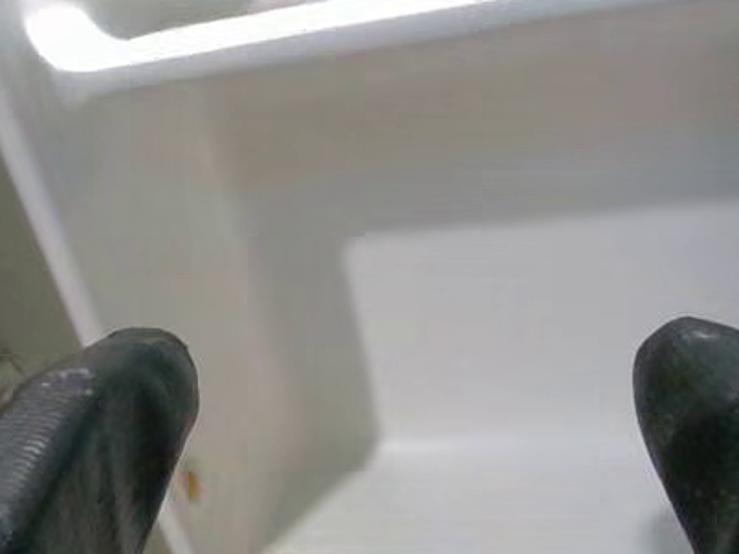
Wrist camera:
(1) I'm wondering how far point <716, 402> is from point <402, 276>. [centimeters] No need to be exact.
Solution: 25
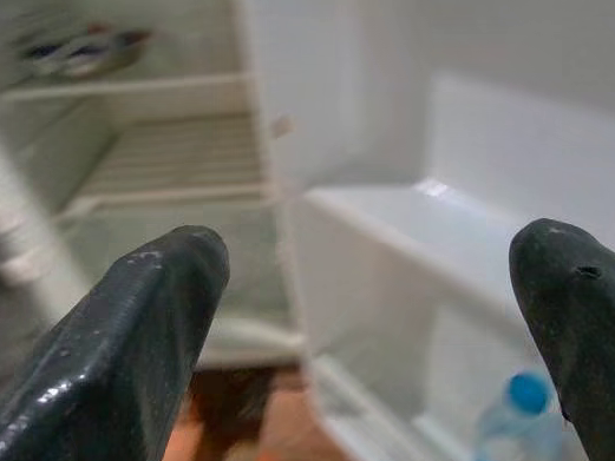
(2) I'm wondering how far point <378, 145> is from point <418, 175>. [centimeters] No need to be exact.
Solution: 5
